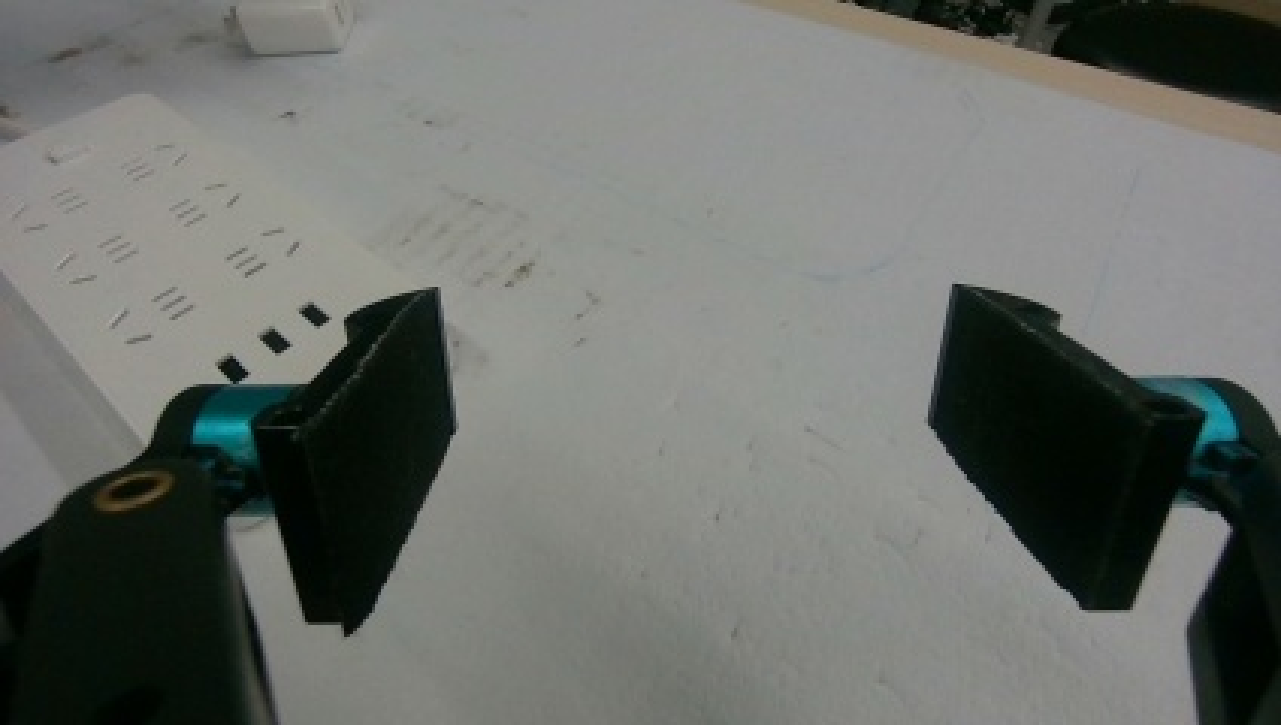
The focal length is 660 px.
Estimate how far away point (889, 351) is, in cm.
23.0
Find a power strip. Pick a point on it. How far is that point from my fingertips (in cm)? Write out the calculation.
Where the fingertips would meet: at (691, 400), depth ~ 11.2 cm
Power strip: at (188, 279), depth ~ 21.7 cm
Forward = object depth - fingertip depth = 21.7 - 11.2 = 10.5 cm
Right of the fingertips ~ -15.9 cm
Down from the fingertips ~ -3.4 cm
Distance = sqrt(forward**2 + right**2 + down**2) = sqrt(10.5**2 + (-15.9)**2 + (-3.4)**2) = 19.4 cm
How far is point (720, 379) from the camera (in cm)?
22.4
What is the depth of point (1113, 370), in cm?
7.9
